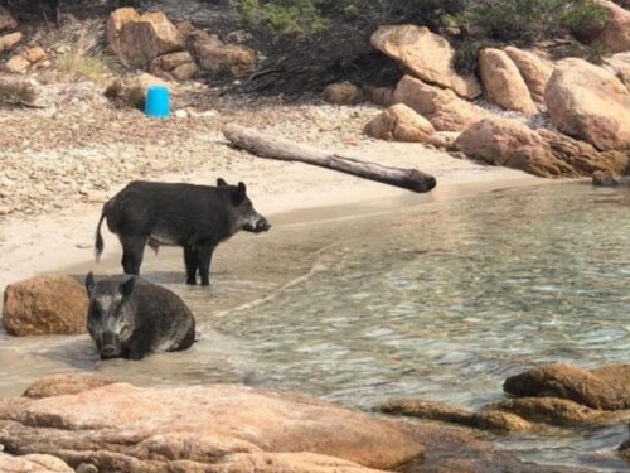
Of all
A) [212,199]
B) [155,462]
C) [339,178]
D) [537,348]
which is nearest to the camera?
[155,462]

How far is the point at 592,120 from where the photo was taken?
73.7 ft

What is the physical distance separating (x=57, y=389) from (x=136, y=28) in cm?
1858

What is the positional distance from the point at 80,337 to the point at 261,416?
159 inches

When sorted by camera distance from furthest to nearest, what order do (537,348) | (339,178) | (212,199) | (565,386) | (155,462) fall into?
(339,178) > (212,199) > (537,348) > (565,386) > (155,462)

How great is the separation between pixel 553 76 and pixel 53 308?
45.0ft

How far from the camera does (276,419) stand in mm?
7509

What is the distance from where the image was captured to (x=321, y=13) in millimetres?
27189

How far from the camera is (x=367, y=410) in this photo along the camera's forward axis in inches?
366

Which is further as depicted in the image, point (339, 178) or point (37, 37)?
point (37, 37)

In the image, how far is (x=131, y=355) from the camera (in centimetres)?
1061

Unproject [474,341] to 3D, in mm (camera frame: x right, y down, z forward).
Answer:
(1215, 798, 11566)

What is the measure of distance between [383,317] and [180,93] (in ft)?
43.9

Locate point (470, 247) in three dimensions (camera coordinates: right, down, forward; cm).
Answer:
(166, 12, 1618)

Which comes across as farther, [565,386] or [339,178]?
[339,178]

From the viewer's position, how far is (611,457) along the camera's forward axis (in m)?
8.00

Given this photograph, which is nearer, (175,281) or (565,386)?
(565,386)

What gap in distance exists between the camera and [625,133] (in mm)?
22386

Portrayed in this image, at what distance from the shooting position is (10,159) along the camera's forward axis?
732 inches

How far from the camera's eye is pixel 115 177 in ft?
61.0

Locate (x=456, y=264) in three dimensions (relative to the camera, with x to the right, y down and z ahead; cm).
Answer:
(141, 28, 1514)

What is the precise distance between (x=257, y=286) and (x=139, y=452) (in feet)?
22.0

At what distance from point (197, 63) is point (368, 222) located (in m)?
9.95
